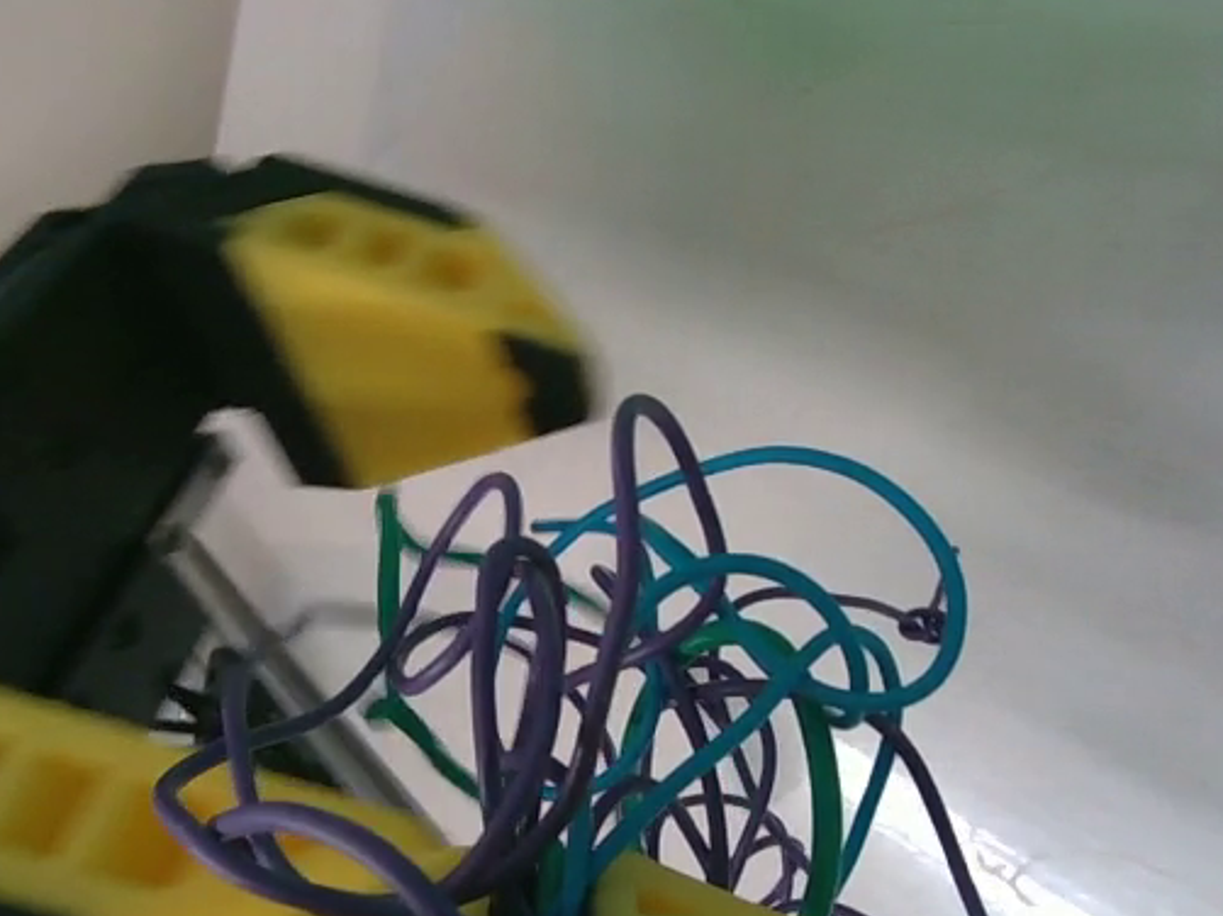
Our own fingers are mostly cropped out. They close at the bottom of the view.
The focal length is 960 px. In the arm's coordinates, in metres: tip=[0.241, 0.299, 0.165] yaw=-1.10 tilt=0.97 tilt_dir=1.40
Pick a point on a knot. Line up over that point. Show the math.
Knot: at (919, 624)
Spot straight below the gripper: (1117, 744)
Error right in the picture ≈ -0.041 m
Error up in the picture ≈ 0.023 m
Picture right, in the arm's axes = (cos(yaw), sin(yaw)) = (cos(-1.10), sin(-1.10)) = (0.454, -0.891)
Picture up, in the arm's axes = (-sin(yaw), cos(yaw)) = (0.891, 0.454)
Move = error right × picture right + error up × picture up = -0.041 × (0.454, -0.891) + 0.023 × (0.891, 0.454) = (0.002, 0.047) m
Target = tip + move = (0.241, 0.299) + (0.002, 0.047) = (0.243, 0.346) m
Length of the move = √(0.002² + 0.047²) = 0.047 m
Lined up already (within 0.02 m)? 0.047 ≥ 0.02, so no
